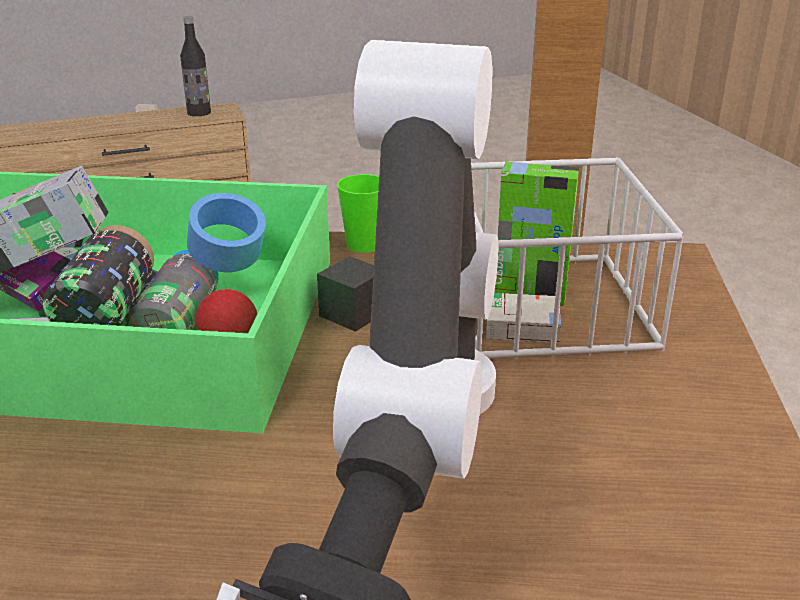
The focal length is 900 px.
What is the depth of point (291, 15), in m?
4.402
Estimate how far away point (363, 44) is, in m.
4.589
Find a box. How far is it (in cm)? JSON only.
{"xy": [530, 320], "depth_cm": 111.3}
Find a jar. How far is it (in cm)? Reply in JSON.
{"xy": [101, 279], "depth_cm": 100.5}
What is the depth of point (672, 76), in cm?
447.8
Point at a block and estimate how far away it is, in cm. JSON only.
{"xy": [346, 293], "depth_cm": 112.6}
